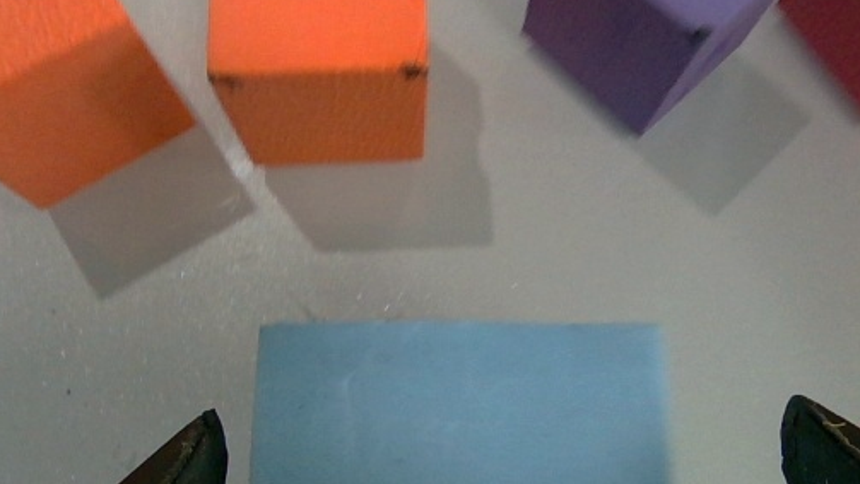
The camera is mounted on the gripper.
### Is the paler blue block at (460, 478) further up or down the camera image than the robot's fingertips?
Down

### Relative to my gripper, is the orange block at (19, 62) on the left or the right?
Left

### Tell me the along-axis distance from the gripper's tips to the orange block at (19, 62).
9.7 cm

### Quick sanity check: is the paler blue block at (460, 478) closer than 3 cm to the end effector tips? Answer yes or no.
Yes

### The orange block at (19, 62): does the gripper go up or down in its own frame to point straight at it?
Up

